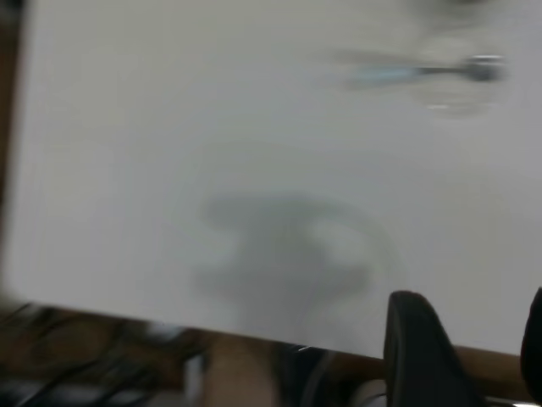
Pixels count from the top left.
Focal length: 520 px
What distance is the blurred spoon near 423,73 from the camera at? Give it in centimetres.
roughly 52.0 centimetres

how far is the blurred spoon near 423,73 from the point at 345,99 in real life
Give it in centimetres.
roughly 8.0 centimetres

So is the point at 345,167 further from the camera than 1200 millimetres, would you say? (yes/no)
no

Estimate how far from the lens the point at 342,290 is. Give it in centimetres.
roughly 52.1 centimetres

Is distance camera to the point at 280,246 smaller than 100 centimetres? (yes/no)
yes

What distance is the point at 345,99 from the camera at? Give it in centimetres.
roughly 52.4 centimetres

